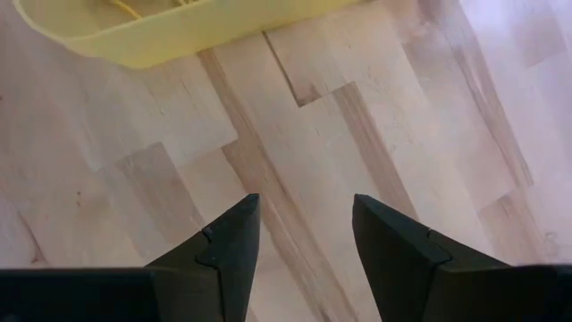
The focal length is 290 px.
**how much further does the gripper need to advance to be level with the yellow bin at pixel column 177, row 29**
Along the gripper's pointing direction, the yellow bin at pixel column 177, row 29 lies ahead of the fingertips by 55 mm.

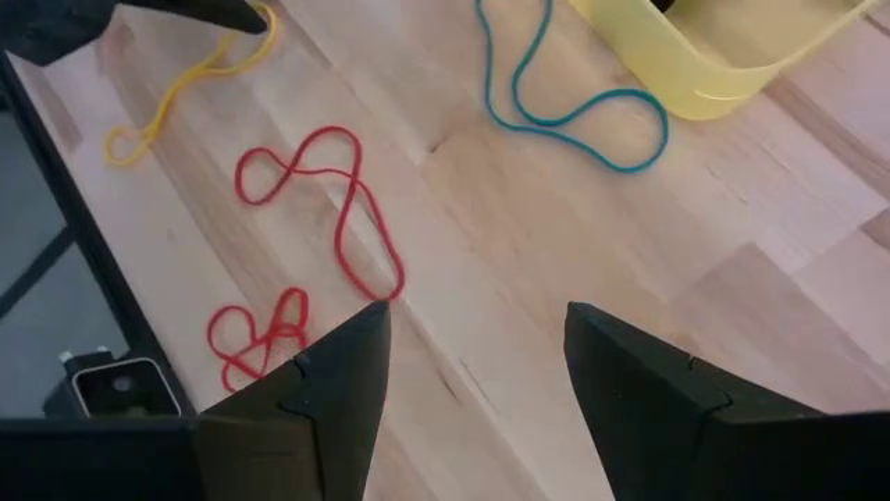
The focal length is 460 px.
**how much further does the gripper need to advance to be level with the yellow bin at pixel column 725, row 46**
Along the gripper's pointing direction, the yellow bin at pixel column 725, row 46 lies ahead of the fingertips by 112 mm.

